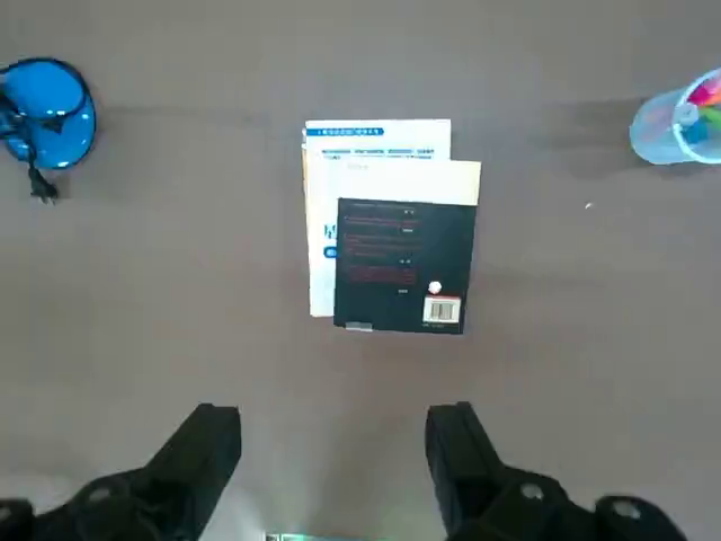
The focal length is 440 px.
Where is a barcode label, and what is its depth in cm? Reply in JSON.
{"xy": [439, 309], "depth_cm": 52.9}
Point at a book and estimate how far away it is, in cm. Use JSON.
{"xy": [407, 213], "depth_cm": 50.7}
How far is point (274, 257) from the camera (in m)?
0.597
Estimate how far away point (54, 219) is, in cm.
61.8
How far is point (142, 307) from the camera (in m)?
0.631
